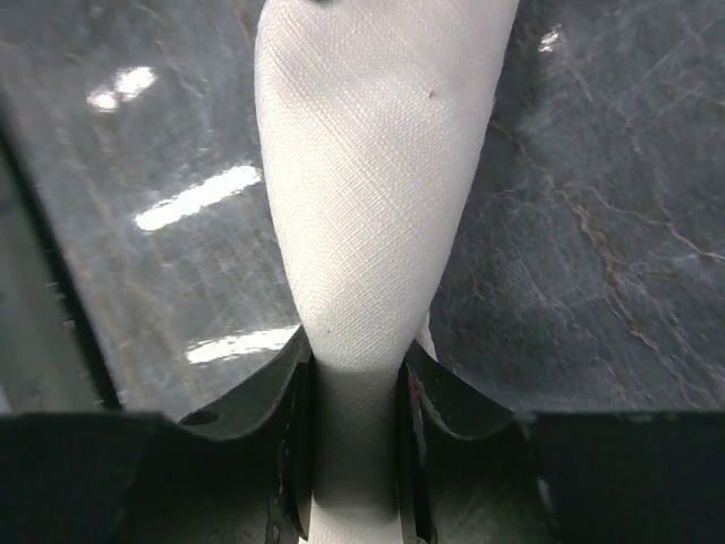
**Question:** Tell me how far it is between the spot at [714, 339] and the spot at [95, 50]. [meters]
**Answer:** 0.245

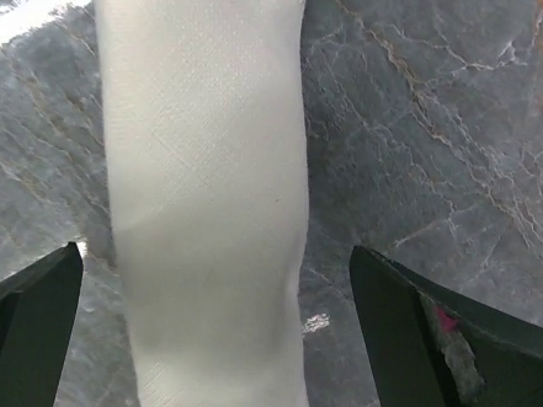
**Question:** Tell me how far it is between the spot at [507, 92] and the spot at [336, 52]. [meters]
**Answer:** 0.061

